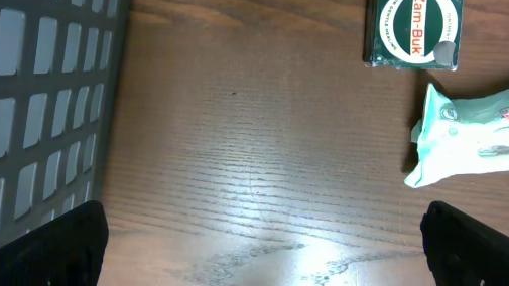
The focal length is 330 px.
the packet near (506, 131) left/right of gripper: right
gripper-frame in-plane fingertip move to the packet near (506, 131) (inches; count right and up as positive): 6.7, -1.7
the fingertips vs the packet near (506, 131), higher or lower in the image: lower
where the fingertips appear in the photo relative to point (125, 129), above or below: below
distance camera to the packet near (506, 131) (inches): 8.9
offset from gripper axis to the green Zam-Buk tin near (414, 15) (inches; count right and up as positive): 4.3, 1.1
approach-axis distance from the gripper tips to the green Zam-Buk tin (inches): 6.6
